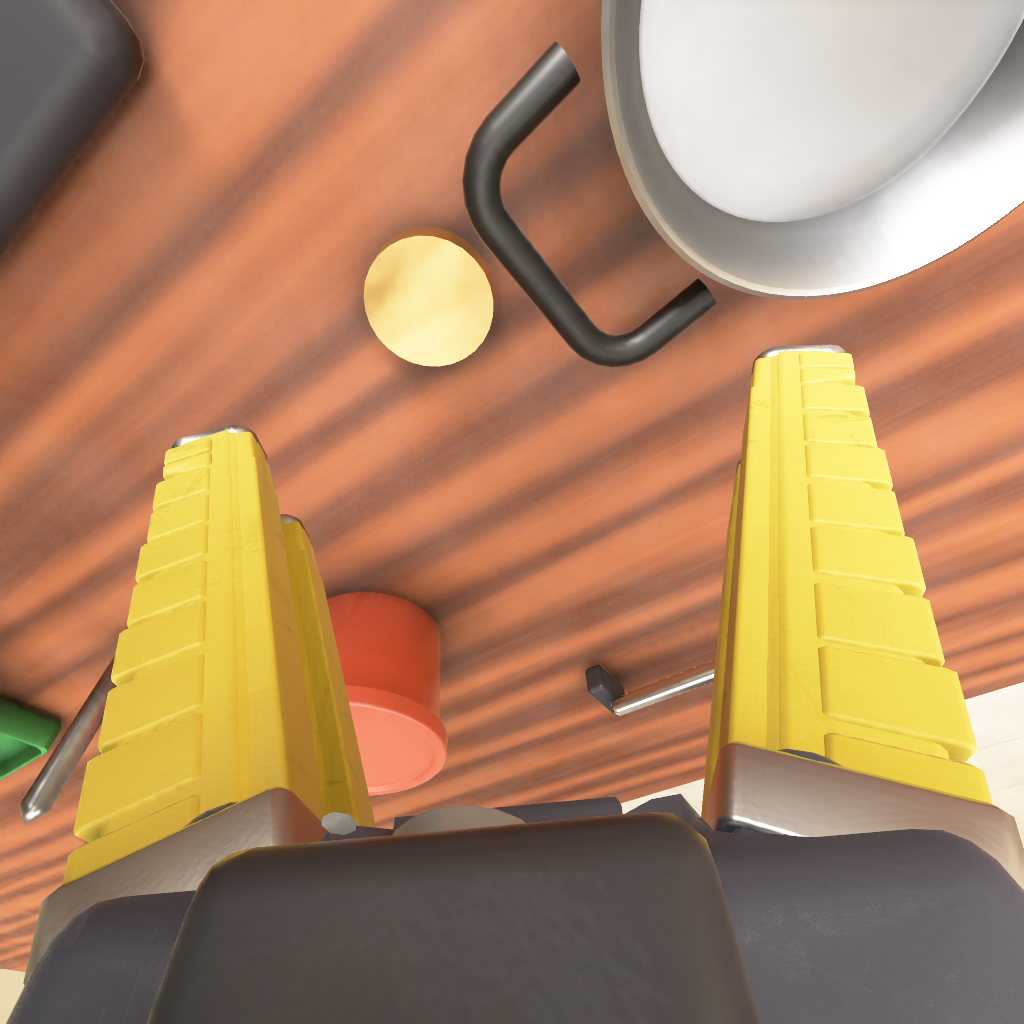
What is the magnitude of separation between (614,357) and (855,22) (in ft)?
0.32

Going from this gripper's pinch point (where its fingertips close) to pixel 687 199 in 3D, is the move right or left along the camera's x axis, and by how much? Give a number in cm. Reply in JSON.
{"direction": "right", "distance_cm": 5.1}

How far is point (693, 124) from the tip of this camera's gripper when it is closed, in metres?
0.10

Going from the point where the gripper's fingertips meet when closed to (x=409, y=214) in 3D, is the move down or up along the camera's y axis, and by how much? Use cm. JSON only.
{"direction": "up", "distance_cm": 8.3}

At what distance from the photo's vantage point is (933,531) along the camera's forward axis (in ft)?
0.91

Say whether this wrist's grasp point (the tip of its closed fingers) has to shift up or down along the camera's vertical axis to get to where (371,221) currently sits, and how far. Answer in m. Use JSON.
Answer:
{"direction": "up", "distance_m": 0.081}

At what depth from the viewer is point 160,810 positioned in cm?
6.2

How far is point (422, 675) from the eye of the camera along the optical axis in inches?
10.65

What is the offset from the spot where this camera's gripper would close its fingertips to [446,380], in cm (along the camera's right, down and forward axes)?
(-2.5, -3.8, 6.9)

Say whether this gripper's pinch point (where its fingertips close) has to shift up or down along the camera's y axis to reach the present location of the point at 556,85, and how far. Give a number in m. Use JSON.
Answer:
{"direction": "up", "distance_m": 0.085}

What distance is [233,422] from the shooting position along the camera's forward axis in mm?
224

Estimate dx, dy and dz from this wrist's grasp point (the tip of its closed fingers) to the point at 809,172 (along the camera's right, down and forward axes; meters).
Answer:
(0.087, -0.083, 0.008)

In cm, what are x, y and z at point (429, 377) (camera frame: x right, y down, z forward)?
(-3.3, -5.3, 21.4)

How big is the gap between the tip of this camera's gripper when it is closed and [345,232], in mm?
101

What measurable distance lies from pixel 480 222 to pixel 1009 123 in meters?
0.14

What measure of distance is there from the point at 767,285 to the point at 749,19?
6.2 cm

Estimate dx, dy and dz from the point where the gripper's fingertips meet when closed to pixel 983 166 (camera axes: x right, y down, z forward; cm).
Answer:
(12.5, -7.6, -0.5)

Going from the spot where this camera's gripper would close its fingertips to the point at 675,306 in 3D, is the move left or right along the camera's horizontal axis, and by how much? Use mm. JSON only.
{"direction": "right", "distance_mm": 50}

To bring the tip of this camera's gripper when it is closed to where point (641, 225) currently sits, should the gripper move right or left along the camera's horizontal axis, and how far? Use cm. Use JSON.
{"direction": "right", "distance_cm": 4.5}

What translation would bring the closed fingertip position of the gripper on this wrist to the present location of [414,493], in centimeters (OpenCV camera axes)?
(-4.4, 0.6, 10.5)
